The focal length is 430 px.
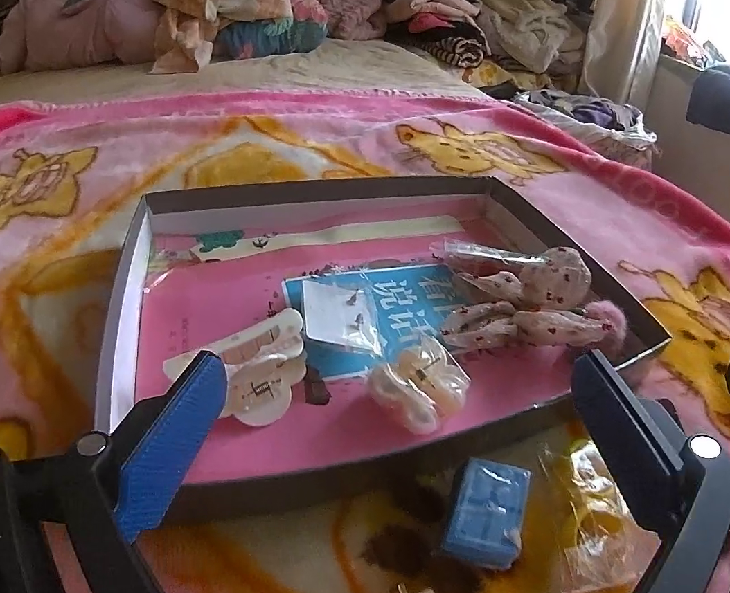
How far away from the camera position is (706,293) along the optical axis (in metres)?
0.33

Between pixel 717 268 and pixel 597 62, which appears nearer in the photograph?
pixel 717 268

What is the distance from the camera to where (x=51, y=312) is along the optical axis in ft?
0.74

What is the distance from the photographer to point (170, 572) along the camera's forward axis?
0.437 ft

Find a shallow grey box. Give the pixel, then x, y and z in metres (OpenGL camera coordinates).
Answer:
(120, 312), at (-0.133, -0.012, -0.205)

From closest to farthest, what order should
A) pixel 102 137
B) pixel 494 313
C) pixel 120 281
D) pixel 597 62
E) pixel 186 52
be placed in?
pixel 120 281
pixel 494 313
pixel 102 137
pixel 186 52
pixel 597 62

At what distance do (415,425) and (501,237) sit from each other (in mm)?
220

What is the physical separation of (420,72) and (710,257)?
0.86 meters

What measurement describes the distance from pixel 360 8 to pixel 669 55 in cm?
138.0

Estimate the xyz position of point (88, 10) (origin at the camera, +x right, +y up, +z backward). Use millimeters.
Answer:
(-811, 761, -807)

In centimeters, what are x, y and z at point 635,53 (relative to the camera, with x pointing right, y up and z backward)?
(111.5, 97.3, -128.4)

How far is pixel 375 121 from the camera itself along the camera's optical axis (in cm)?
57.8

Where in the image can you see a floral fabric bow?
(529, 305)

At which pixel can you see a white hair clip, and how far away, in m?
(259, 360), 0.189 m

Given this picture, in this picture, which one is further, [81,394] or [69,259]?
[69,259]

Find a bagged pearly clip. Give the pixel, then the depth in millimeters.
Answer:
(418,385), 192 millimeters

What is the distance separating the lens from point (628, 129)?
1.17 meters

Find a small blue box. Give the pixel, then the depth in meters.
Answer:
(487, 513), 0.147 meters

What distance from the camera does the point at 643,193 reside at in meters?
0.45

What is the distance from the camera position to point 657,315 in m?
0.28

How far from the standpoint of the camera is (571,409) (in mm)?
198

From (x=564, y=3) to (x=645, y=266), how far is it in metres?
1.90
